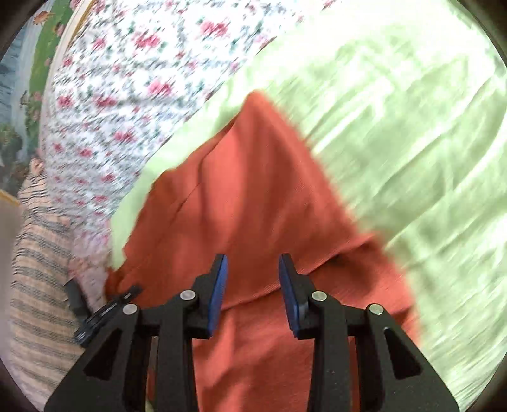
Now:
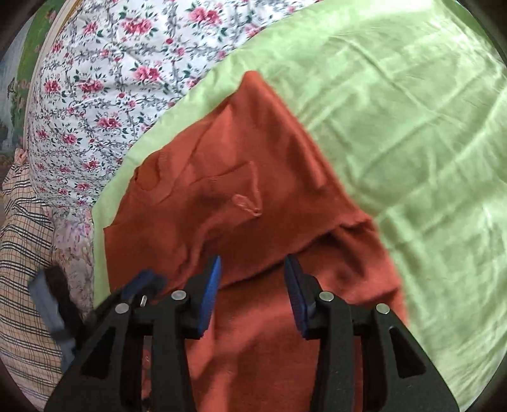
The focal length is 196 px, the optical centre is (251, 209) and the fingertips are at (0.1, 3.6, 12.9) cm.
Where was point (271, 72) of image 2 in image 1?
[286, 85]
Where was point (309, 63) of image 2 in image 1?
[324, 73]
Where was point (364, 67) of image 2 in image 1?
[378, 77]
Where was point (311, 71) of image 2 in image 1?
[326, 81]
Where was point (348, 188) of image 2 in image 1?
[363, 207]
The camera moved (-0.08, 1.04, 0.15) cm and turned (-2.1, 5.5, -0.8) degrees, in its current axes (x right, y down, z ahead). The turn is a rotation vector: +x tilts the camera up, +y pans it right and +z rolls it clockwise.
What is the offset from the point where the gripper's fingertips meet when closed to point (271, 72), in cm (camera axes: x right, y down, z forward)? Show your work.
Same point in image 1: (286, 85)
Lens distortion: too large to triangulate
Estimated depth: about 21.4 cm
Right of the camera: about 2.6 cm
Down from the camera: about -18.3 cm
Offset = (right, down, depth) - fingertips = (2.6, -18.3, 21.4) - (0.1, 3.6, 12.9) = (2.5, -21.9, 8.5) cm
If I closed now, would that point be between the fingertips? no
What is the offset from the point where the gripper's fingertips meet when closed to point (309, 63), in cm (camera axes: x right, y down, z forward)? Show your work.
Same point in image 1: (324, 73)
Lens distortion: too large to triangulate
Estimated depth: about 18.0 cm
Right of the camera: about 6.9 cm
Down from the camera: about -17.6 cm
Offset = (right, down, depth) - fingertips = (6.9, -17.6, 18.0) - (0.1, 3.6, 12.9) = (6.8, -21.2, 5.1) cm
If I closed now, would that point be between the fingertips? no
